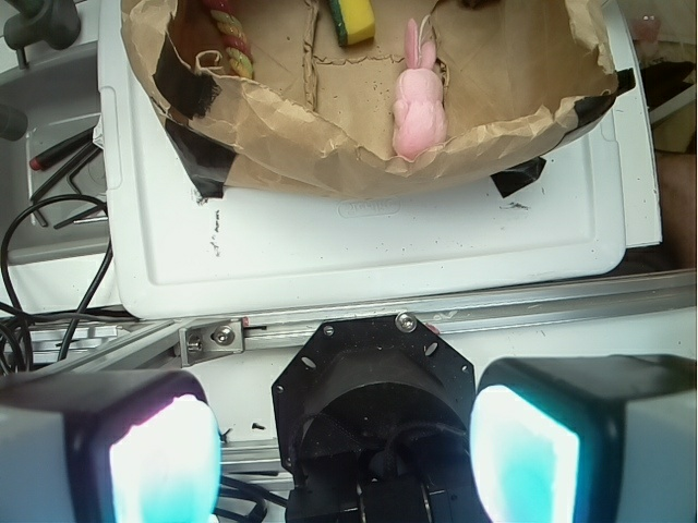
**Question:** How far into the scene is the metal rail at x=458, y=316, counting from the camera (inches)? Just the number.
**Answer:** 11.3

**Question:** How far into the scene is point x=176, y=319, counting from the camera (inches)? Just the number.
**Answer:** 11.8

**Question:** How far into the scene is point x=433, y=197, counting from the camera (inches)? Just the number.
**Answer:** 11.3

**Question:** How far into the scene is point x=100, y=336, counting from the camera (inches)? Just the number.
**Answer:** 12.4

